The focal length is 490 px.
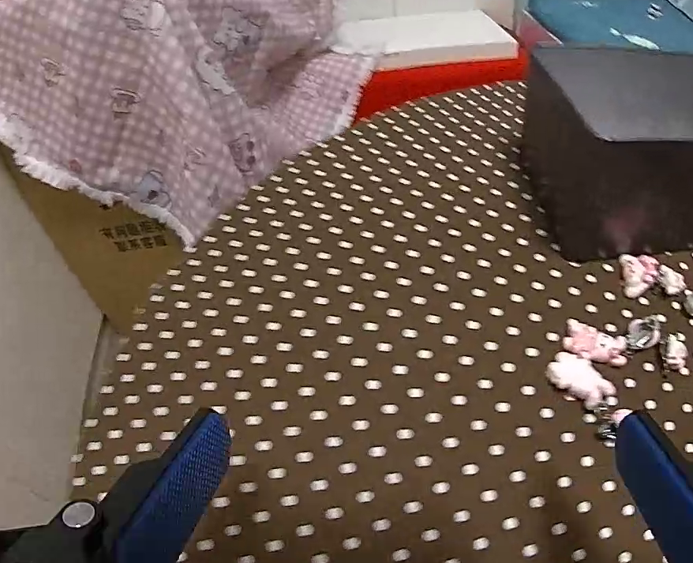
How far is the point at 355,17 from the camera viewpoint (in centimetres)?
129.6

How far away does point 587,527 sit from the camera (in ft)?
0.420

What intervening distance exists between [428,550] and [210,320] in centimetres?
13.3

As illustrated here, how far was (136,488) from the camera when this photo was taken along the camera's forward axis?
0.081m

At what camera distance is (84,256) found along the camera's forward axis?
94.0 cm

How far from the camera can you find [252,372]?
19.1cm

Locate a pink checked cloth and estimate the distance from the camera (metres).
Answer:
(170,69), 0.611 metres

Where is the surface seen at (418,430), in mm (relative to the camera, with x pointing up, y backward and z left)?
(-53, -164, -24)

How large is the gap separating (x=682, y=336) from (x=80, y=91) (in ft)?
2.590

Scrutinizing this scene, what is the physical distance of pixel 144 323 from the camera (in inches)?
8.51

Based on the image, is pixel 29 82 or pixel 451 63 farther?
pixel 451 63

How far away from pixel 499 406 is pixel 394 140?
0.581ft

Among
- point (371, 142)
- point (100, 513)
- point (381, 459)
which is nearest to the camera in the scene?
point (100, 513)

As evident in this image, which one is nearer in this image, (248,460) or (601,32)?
(248,460)

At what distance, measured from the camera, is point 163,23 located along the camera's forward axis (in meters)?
0.570

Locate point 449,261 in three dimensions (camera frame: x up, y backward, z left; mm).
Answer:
(9, -215, -46)

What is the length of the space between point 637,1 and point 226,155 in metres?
1.381

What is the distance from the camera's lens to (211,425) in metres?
0.108
